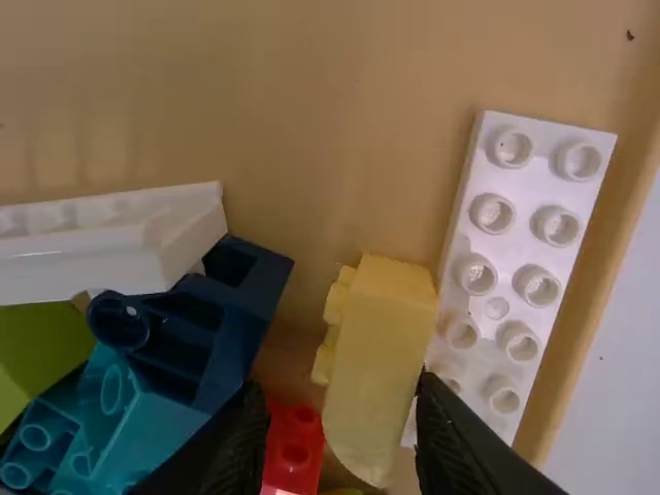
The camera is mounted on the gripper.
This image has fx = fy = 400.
**Give the depth of the white block seen at (519,242) relative to the camera. Give it in cm. Digits only.**
10

**I need to point straight at the white block seen at (519,242). How much left/right, how much up/down (cm)? Digits only. Count left and up as positive.**
(-5, 3)

**side-to-side offset of the yellow block seen at (384,347) from fingertips
Give it in cm. Digits only. Use signs: + is left.**
-1

**How far into the scene is the yellow block seen at (384,347), counting from the camera (cm)? Digits only.**
9

